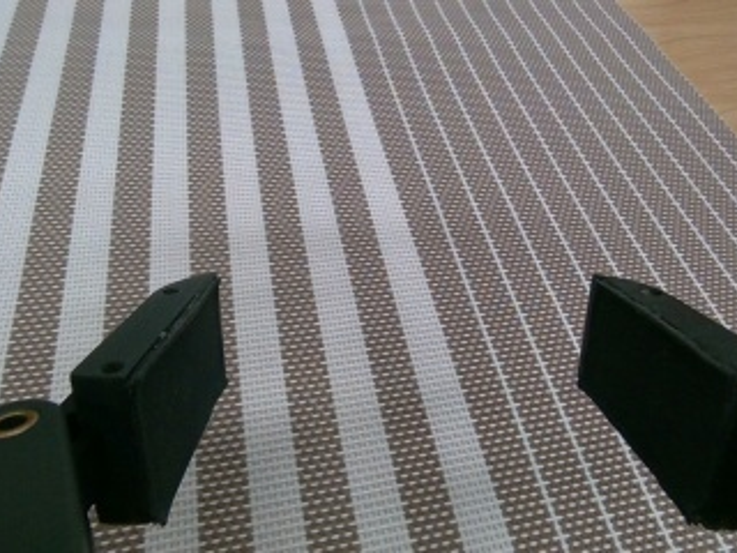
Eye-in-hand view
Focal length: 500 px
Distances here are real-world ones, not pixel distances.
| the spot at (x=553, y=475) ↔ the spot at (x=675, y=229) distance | 0.10 meters. |
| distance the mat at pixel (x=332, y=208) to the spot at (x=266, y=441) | 0.08 meters. |
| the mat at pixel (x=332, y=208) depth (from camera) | 0.16 meters. |
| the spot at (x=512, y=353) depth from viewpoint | 0.14 meters. |
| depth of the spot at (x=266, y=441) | 0.12 meters. |
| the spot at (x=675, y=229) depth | 0.17 meters. |
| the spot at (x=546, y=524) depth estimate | 0.12 meters. |
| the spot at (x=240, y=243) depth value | 0.15 meters. |
